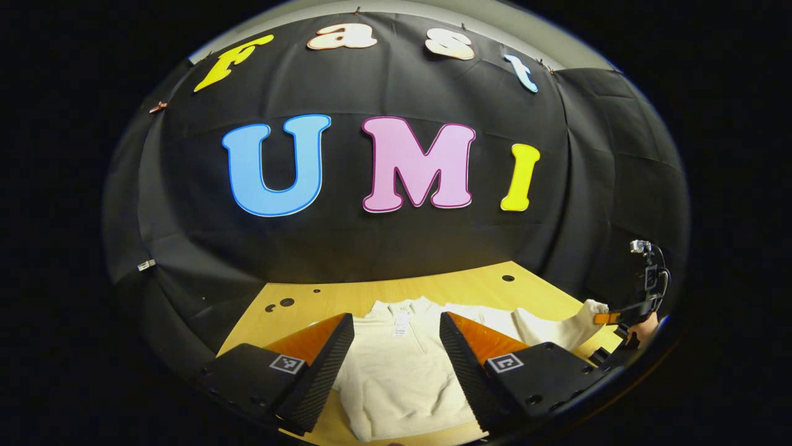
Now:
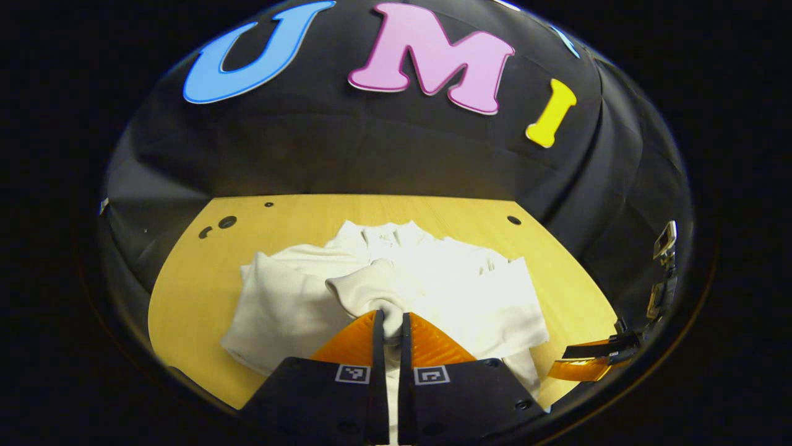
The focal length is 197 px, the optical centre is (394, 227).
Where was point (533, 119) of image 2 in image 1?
[504, 192]
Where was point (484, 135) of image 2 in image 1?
[467, 222]
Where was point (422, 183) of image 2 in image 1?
[428, 266]
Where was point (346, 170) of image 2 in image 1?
[372, 265]
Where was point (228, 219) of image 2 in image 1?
[286, 300]
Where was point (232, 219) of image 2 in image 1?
[290, 300]
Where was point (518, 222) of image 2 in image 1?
[512, 278]
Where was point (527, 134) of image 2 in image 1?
[502, 207]
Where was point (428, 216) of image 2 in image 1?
[434, 290]
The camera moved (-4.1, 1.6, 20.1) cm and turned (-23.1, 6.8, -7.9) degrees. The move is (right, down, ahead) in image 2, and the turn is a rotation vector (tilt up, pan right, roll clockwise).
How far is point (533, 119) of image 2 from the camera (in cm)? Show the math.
Same point in image 1: (504, 192)
Lens distortion: too large to triangulate
Depth by eye ~ 37.8 cm
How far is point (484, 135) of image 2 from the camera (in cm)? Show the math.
Same point in image 1: (467, 222)
Lens distortion: too large to triangulate
Depth by eye ~ 42.0 cm
